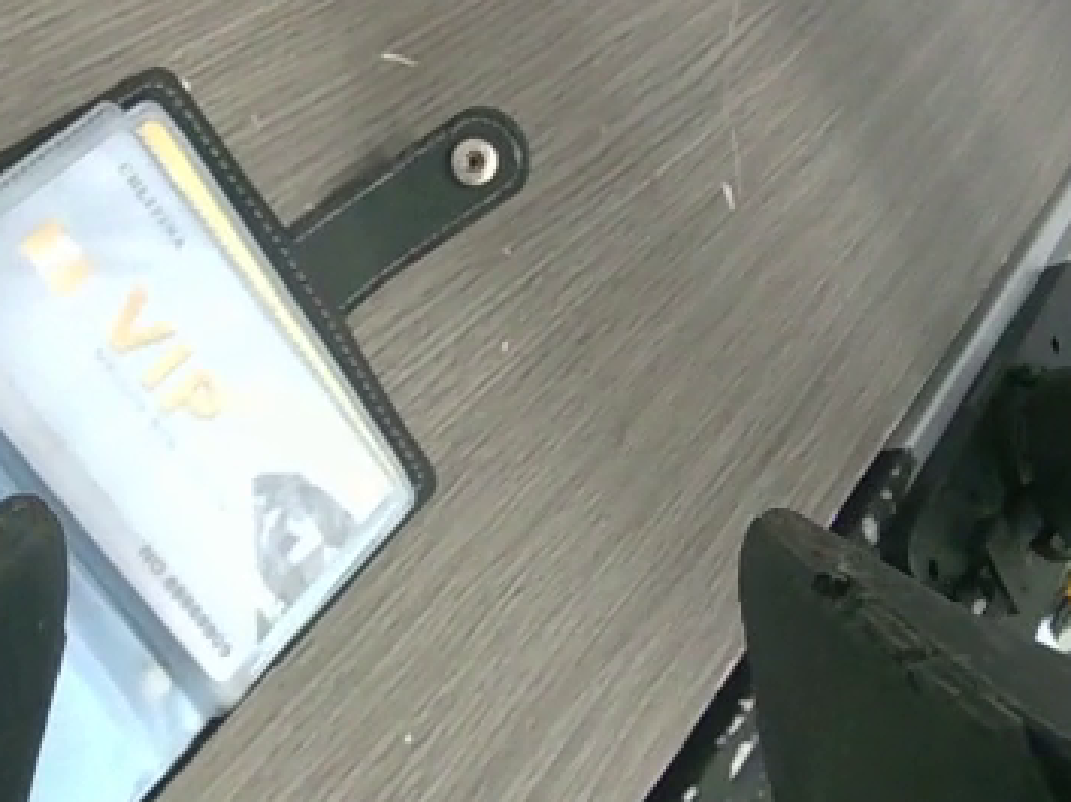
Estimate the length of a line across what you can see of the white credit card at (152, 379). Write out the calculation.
Actual size ~ 9.3 cm
Edge pixels: (6, 180), (319, 607)
Apparent size = sqrt((319 - 6)**2 + (607 - 180)**2) = 529 px
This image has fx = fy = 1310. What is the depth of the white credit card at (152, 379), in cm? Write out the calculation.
Distance = focal length * actual size / apparent size = 1310 * 9.3 / 529 = 23.0 cm
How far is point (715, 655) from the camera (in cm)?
33.4
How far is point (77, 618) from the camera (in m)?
0.213
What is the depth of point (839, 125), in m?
0.429
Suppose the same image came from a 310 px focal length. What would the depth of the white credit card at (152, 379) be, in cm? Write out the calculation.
Distance = focal length * actual size / apparent size = 310 * 9.3 / 529 = 5.4 cm
